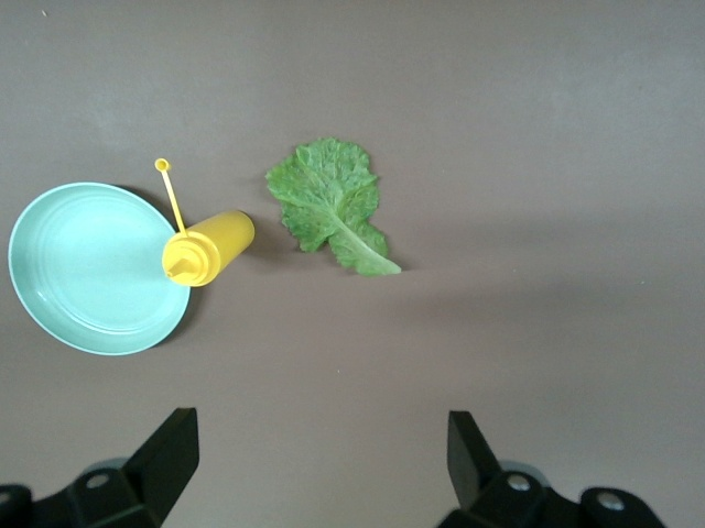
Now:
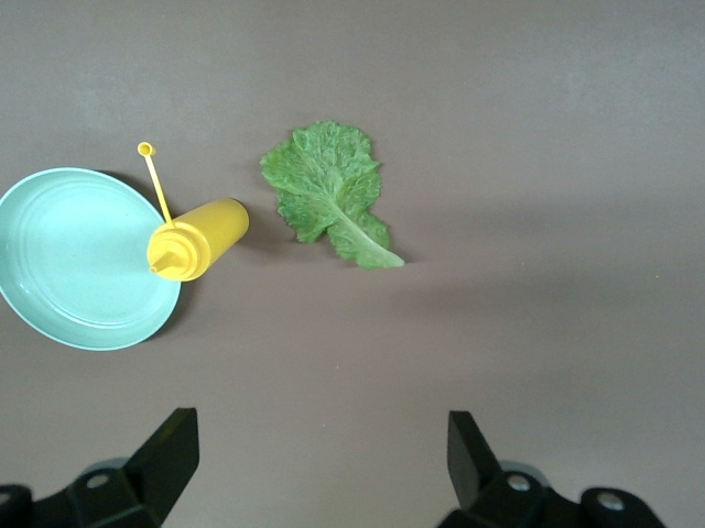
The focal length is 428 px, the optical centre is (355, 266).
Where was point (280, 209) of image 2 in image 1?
[284, 220]
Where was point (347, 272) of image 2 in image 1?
[347, 279]
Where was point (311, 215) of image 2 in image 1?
[313, 225]
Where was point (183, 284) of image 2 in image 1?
[193, 290]
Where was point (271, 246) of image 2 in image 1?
[275, 255]
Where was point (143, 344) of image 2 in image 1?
[154, 349]
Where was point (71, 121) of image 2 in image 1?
[89, 139]
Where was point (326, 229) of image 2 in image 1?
[327, 239]
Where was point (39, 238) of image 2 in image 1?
[57, 248]
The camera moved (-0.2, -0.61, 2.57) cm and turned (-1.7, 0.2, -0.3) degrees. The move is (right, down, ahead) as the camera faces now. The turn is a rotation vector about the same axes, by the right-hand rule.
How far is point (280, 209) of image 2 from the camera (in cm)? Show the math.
Same point in image 1: (284, 220)
Lens distortion: small
Corrected for the turn = (284, 220) rotated by (1.7, -0.2, 0.3) degrees = (282, 207)
Shift in x = 282 - 280 = 2 px, too small to triangulate
Depth ≈ 45.2 cm
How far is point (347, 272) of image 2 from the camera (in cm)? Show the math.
Same point in image 1: (347, 279)
Lens distortion: small
Corrected for the turn = (347, 279) rotated by (1.7, -0.2, 0.3) degrees = (345, 266)
Shift in y = 266 - 272 = -6 px, too small to triangulate
Depth ≈ 47.4 cm
